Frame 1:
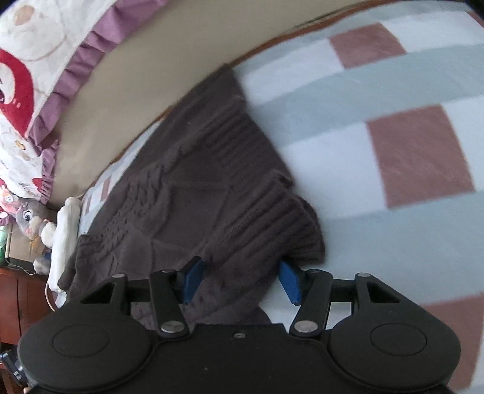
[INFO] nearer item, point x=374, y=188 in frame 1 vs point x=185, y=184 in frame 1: point x=374, y=188 in frame 1
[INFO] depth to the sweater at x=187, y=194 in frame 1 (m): 0.225
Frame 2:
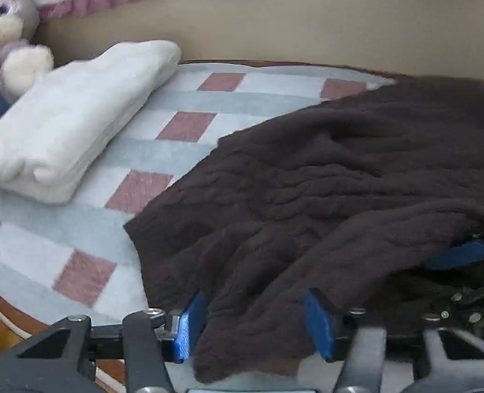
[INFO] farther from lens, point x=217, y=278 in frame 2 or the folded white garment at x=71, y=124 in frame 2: folded white garment at x=71, y=124 in frame 2
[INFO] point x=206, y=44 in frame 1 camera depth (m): 0.265
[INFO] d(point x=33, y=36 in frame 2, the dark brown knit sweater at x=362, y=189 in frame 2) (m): 0.852
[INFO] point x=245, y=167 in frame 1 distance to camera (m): 0.198
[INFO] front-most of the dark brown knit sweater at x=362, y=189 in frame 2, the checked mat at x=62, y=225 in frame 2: dark brown knit sweater
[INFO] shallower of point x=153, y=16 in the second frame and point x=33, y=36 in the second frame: point x=153, y=16 in the second frame
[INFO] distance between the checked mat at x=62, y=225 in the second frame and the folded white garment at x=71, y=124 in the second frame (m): 0.135
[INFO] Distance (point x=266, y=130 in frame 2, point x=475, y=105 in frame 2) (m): 0.309
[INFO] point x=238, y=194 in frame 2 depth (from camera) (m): 0.358
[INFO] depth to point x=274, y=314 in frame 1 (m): 0.154
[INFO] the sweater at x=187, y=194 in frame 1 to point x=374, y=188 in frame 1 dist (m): 0.169
